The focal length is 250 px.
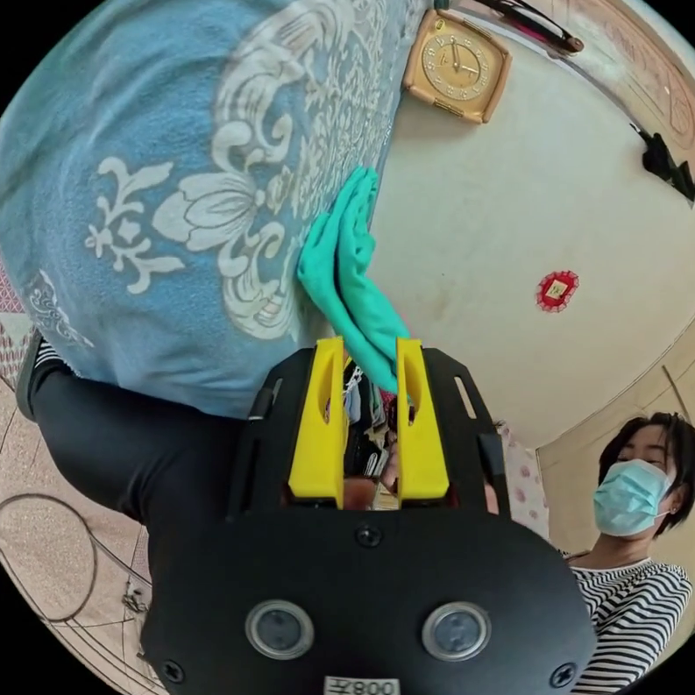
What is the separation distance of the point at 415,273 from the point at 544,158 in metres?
0.875

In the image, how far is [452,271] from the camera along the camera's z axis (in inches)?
46.66

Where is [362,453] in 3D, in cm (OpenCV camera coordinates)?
(8.1, 63.4, 139.2)

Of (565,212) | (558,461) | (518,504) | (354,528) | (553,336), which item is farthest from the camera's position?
(558,461)

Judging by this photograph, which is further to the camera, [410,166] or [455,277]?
[455,277]

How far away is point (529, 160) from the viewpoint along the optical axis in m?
0.677

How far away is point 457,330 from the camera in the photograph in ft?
4.846

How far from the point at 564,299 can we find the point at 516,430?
190.6 cm

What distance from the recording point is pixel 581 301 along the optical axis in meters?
1.067

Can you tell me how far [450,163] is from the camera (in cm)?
80.2

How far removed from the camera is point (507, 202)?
33.48 inches

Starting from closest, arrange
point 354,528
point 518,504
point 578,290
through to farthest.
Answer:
point 354,528 → point 578,290 → point 518,504

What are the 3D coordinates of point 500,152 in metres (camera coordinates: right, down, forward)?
(0.621, -0.822, 0.701)

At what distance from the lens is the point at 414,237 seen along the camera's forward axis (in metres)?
1.099

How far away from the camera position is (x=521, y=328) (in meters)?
1.343

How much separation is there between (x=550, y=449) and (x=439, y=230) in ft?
11.072

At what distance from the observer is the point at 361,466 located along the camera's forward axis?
1329 millimetres

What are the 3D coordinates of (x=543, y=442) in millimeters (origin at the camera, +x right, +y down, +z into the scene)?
(2669, 1316, 2535)

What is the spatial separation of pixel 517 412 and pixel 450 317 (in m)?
1.529

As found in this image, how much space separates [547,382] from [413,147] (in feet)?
6.700

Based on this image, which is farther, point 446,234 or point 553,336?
point 553,336

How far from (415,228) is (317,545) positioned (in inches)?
48.39

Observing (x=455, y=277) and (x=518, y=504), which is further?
(x=518, y=504)
